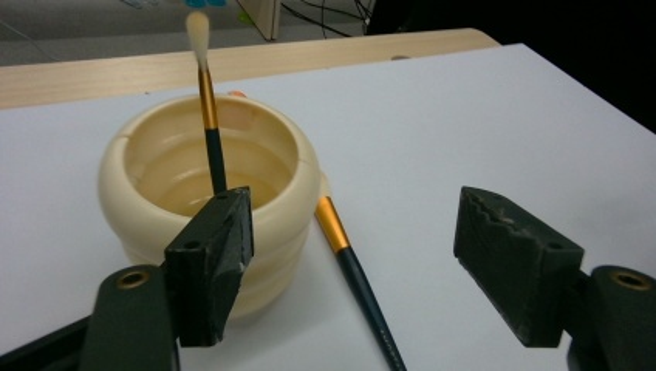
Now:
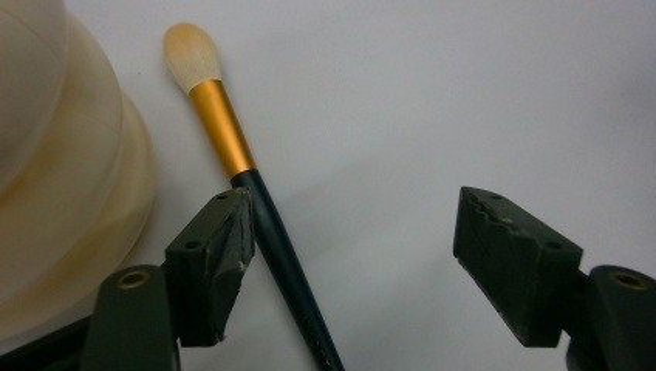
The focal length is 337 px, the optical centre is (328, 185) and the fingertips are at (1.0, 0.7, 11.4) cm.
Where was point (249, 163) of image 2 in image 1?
[347, 241]
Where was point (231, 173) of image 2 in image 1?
[334, 250]
